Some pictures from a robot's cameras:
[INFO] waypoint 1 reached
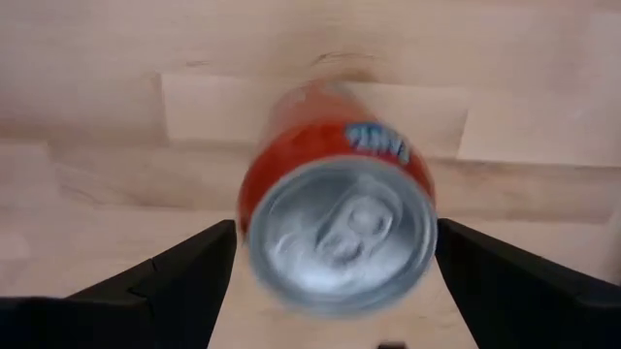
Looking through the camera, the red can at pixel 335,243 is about 8.7 cm away.
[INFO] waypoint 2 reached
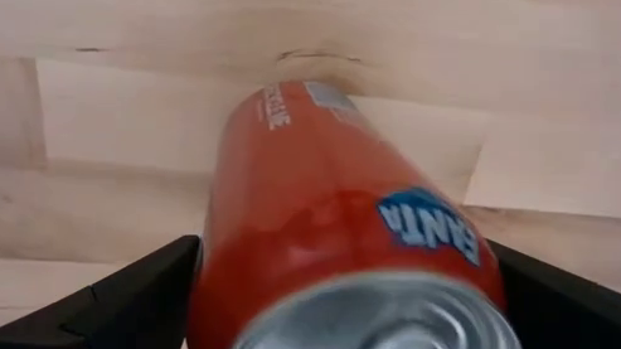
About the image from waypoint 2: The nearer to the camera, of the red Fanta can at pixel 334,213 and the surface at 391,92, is the red Fanta can at pixel 334,213.
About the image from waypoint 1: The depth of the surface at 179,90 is 18.6 cm.
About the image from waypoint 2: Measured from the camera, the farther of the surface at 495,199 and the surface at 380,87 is the surface at 495,199.
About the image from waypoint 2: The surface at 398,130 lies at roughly 17.7 cm from the camera.
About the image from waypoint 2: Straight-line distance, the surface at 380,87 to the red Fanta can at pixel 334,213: 10.9 cm.
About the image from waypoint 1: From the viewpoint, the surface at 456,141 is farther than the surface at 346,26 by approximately 2.8 cm.
